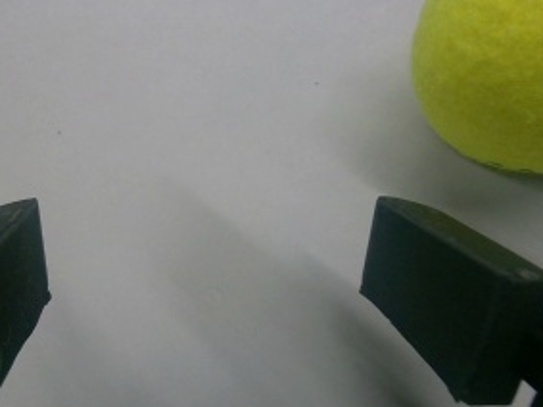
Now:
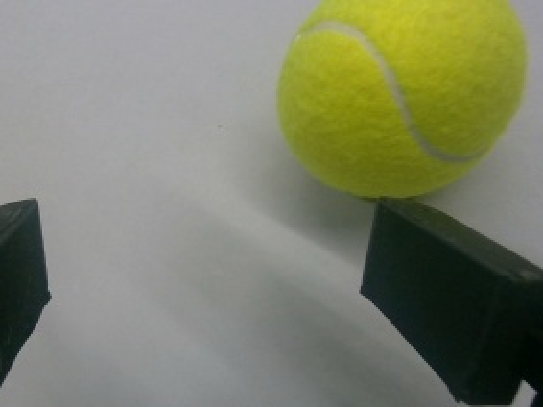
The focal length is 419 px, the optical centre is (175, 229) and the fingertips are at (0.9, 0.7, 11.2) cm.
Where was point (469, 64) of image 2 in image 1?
out of view
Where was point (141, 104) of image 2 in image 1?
[224, 56]
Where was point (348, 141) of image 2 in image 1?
[529, 93]
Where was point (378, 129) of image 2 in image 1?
out of view
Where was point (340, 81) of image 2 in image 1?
[533, 11]
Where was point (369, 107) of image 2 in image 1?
out of view
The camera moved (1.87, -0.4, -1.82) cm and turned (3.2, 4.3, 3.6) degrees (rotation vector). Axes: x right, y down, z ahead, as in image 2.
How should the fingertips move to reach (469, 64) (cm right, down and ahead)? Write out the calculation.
Match in image 1: out of view, so can't triangulate
Estimated depth ≈ 9.6 cm
Right of the camera = (x − centre x) × depth / focal length = (469 − 175) × 9.6 / 419 = 6.7 cm
Down from the camera = (y − centre y) × depth / focal length = (64 − 229) × 9.6 / 419 = -3.8 cm
Offset = (right, down, depth) − fingertips = (6.7, -3.8, 9.6) − (0.9, 0.7, 11.2) = (5.8, -4.5, -1.6) cm
Would the fingertips close on that exact spot? no
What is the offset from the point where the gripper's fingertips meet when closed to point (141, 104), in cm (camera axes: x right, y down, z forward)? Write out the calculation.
Match in image 1: (224, 56)
Lens distortion: small
Without the rotation = (224, 56) rotated by (-3.2, -4.3, -3.6) degrees = (182, 82)
Disparity in x = 182 − 141 = 41 px
Pixels from centre = 182 − 175 = 7 px
Depth = (focal length × move right − pixels from centre × move ahead) / disparity = (419 × 1.87 − 7 × (-1.82)) / 41 = (783.53 − (-12.74)) / 41 = 796.27 / 41 = 19.4 cm
Right of the camera = (x − centre x) × depth / focal length = (141 − 175) × 19.4 / 419 = -1.6 cm
Down from the camera = (y − centre y) × depth / focal length = (104 − 229) × 19.4 / 419 = -5.8 cm
Offset = (right, down, depth) − fingertips = (-1.6, -5.8, 19.4) − (0.9, 0.7, 11.2) = (-2.5, -6.5, 8.2) cm
Would the fingertips close on that exact spot? no
